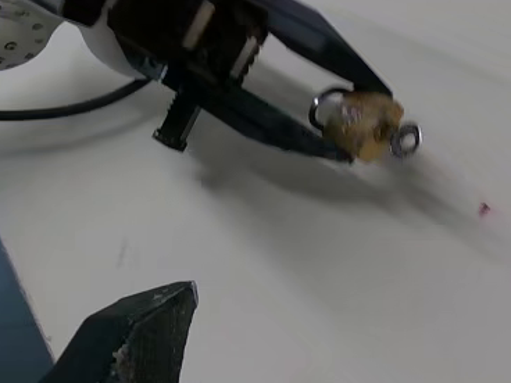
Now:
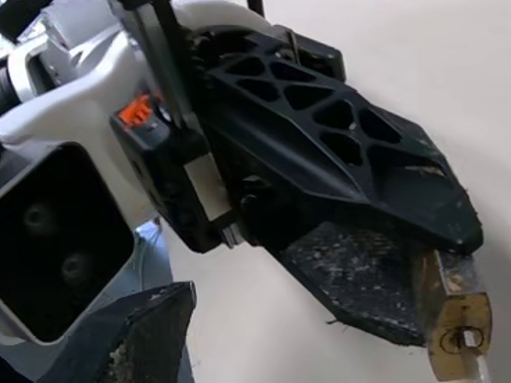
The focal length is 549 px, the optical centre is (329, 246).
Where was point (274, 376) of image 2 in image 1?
[62, 230]
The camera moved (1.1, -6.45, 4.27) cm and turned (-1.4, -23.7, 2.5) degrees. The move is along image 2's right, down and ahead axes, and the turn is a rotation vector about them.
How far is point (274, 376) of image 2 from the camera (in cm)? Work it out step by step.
In image 1: (62, 230)
Lens distortion: small
Corrected for the turn = (62, 230) rotated by (1.4, 23.7, -2.5) degrees = (307, 224)
Shift in y = 224 - 376 = -152 px
Pixels from centre = 224 - 246 = -22 px
Depth = (focal length * move down - pixels from centre * move ahead) / shift = (549 * (-6.45) - (-22) * 4.27) / (-152) = (-3541.05 - (-93.94)) / (-152) = -3447.11 / (-152) = 22.7 cm
